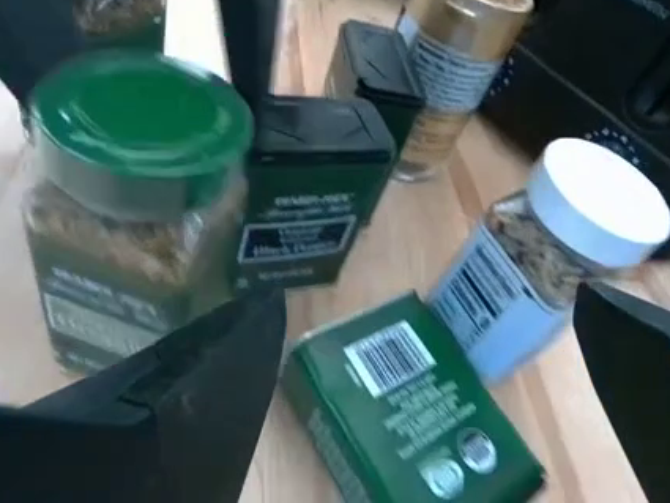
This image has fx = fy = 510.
**Question:** Would the tan-lidded jar seen at (459, 30) get closer to the centre if the camera's view shifted left?
**Answer:** no

**Question:** A robot reported the white-lidded jar seen at (569, 243) as the less distant object compared with the tan-lidded jar seen at (459, 30). Was that report accurate?
**Answer:** yes

**Question:** Which way, right or left in the camera's view, would the tan-lidded jar seen at (459, 30) move if kicked on the side turned away from the white-lidded jar seen at (569, 243)?
**Answer:** right

**Question:** Moving the white-lidded jar seen at (569, 243) and the tan-lidded jar seen at (459, 30) only sideways so that one eclipses the other as seen from the camera, which does the eclipsing, the tan-lidded jar seen at (459, 30) or the white-lidded jar seen at (569, 243)?
**Answer:** the white-lidded jar

**Question:** If the image is read out row by row starting from the top, is the white-lidded jar seen at (569, 243) reached after the tan-lidded jar seen at (459, 30)?
**Answer:** yes

